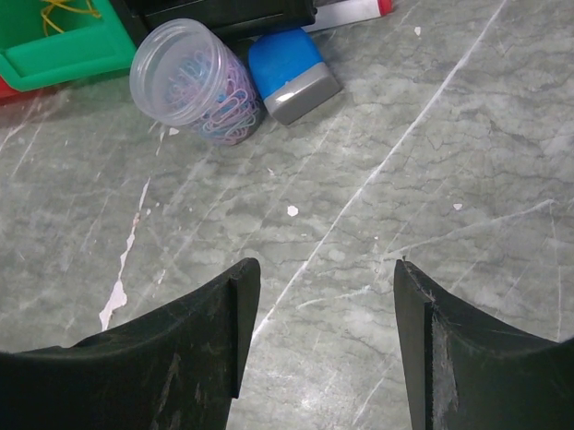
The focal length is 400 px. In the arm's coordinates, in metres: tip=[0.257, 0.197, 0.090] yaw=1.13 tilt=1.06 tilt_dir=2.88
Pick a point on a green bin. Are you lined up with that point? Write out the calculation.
Green bin: pixel (36, 60)
Where the gripper would land if lowered straight down: (377, 274)
Offset right in the image ≈ -0.232 m
Offset up in the image ≈ 0.149 m
Image right, in the arm's axes = (cos(yaw), sin(yaw)) = (cos(1.13), sin(1.13)) = (0.427, 0.904)
Image up, in the arm's axes = (-sin(yaw), cos(yaw)) = (-0.904, 0.427)
Move = offset right * image right + offset up * image up = -0.232 * (0.427, 0.904) + 0.149 * (-0.904, 0.427) = (-0.234, -0.146) m
New position = tip + move = (0.257, 0.197) + (-0.234, -0.146) = (0.023, 0.051) m
Length of the move = sqrt((-0.234)^2 + (-0.146)^2) = 0.276 m
Lined up (within 0.02 m)? 0.276 >= 0.02, so no
